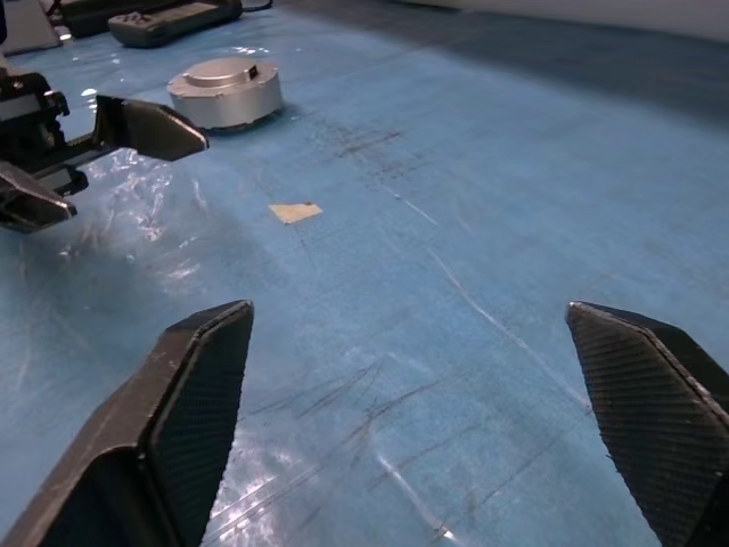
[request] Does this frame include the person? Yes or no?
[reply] no
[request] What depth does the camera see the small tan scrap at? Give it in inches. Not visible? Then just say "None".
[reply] 10.7
